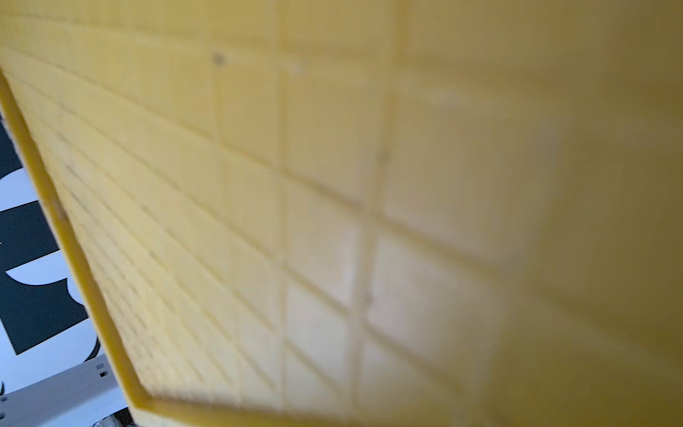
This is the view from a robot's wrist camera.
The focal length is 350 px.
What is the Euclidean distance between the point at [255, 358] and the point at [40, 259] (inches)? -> Roughly 28.2 in
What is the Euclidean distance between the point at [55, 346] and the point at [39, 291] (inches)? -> Roughly 4.8 in
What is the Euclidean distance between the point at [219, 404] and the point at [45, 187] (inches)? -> Roughly 4.0 in
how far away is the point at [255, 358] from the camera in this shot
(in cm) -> Roughly 6.7 cm
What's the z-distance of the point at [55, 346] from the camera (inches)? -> Roughly 24.7 in
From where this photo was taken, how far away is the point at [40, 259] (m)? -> Roughly 0.556 m
